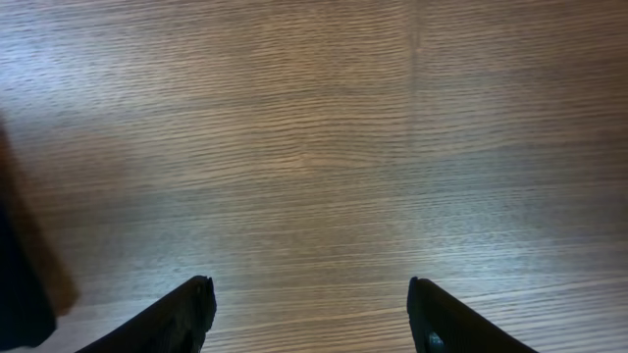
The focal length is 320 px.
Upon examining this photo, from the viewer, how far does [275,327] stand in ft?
0.824

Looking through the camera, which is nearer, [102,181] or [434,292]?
[434,292]

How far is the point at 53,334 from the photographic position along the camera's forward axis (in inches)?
9.58

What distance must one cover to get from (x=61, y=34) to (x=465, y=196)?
0.283 metres

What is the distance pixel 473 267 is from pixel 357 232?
0.097m

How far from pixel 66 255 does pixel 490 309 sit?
1.072 feet

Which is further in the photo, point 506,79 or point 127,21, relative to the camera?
point 506,79

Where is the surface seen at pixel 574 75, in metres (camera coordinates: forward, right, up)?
(0.210, 0.175, 0.067)

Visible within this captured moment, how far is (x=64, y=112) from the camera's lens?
20.1 centimetres

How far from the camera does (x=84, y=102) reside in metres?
0.200

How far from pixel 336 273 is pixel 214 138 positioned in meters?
0.132

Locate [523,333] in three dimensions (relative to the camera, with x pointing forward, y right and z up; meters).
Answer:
(0.264, 0.178, -0.133)

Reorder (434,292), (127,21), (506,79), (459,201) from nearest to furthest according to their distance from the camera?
1. (434,292)
2. (127,21)
3. (506,79)
4. (459,201)

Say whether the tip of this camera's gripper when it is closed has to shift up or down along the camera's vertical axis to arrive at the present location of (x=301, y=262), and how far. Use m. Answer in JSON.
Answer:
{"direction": "down", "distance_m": 0.030}

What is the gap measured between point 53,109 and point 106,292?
135 mm

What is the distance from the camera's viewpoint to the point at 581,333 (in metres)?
0.267

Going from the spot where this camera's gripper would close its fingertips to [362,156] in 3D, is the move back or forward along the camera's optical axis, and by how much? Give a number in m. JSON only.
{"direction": "forward", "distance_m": 0.123}

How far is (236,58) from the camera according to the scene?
0.647ft

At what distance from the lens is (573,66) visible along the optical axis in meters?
0.208

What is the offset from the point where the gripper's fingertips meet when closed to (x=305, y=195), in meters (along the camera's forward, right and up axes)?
(0.128, -0.004, 0.021)

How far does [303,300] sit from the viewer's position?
24.6 centimetres

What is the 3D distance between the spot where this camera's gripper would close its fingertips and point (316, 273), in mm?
150

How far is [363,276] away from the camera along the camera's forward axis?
0.243 m

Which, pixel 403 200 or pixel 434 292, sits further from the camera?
pixel 403 200

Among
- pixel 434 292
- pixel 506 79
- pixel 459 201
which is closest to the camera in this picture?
pixel 434 292

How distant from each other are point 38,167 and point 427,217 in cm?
26.9

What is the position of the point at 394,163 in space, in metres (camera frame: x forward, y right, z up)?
(0.220, 0.058, 0.008)
